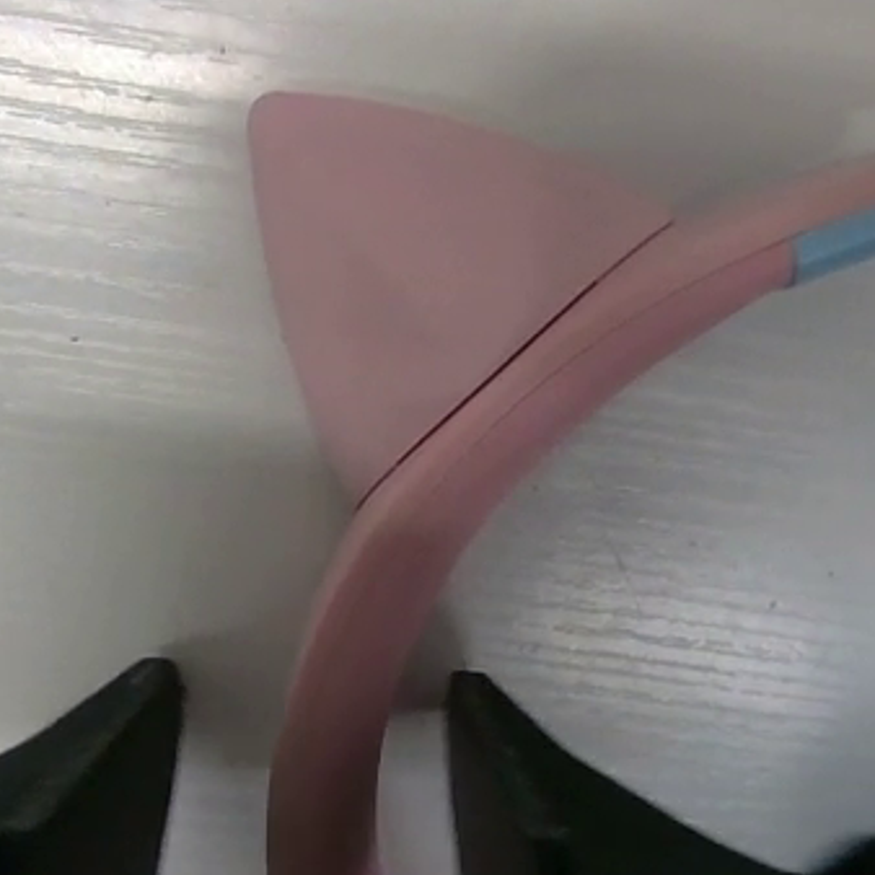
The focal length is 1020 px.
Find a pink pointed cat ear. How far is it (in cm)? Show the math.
Location: (425, 236)
Opposite edges: (278, 93), (511, 353)
Apparent size = sqrt((511 - 278)**2 + (353 - 93)**2) = 349 px
Real size ~ 4.2 cm
Depth = focal length * real size / apparent size = 1020 * 4.2 / 349 = 12.3 cm
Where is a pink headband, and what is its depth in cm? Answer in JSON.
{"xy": [477, 288], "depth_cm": 12.5}
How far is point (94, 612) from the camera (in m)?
0.145
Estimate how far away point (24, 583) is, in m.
0.143
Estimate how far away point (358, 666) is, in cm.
13.4
